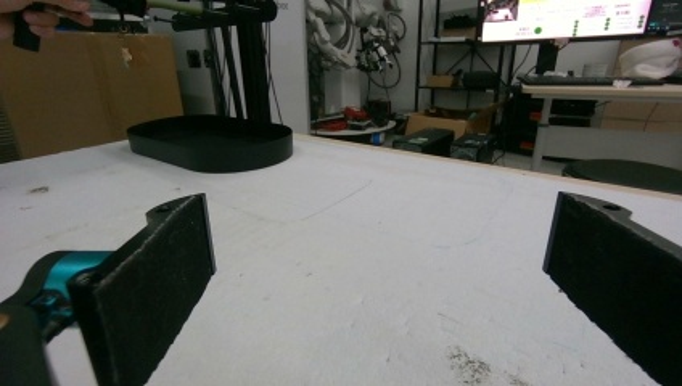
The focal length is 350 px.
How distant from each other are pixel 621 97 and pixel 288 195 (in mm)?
1256

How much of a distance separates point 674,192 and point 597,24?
0.857 meters

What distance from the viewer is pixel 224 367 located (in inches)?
6.36

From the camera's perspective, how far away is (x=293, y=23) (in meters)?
2.180

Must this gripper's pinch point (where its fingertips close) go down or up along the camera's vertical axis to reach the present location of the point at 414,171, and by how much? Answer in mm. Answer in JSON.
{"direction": "up", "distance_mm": 31}

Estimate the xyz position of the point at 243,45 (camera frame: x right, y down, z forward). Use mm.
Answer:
(-355, -537, 1275)

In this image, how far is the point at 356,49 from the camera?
290.1 cm

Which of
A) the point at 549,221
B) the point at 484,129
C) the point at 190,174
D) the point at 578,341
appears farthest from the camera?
the point at 484,129

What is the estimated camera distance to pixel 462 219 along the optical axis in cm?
29.0

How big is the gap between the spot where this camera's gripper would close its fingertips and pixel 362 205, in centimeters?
21.2

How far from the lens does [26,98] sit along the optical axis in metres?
1.411

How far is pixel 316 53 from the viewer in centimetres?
283.0

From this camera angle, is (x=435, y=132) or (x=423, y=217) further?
(x=435, y=132)

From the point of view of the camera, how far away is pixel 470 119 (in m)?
2.407

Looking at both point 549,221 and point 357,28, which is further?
point 357,28

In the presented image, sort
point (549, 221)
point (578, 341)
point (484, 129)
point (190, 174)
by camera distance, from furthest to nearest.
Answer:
1. point (484, 129)
2. point (190, 174)
3. point (549, 221)
4. point (578, 341)

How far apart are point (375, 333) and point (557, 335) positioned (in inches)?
3.55

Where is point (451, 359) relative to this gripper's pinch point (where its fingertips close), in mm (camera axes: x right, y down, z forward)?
(42, 71, 49)

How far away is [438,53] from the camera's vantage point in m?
3.126

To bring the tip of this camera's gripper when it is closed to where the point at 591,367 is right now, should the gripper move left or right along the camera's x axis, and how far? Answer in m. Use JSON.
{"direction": "right", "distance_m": 0.103}

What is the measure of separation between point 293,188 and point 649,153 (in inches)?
71.37

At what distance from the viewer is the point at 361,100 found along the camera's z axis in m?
3.384

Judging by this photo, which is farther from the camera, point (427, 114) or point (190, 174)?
point (427, 114)

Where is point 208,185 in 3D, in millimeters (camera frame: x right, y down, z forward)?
(-146, -7, 385)

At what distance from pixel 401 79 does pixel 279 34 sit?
1.503 metres

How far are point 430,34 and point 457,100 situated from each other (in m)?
0.628

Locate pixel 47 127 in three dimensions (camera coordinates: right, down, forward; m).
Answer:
(-1.246, -0.274, 1.474)
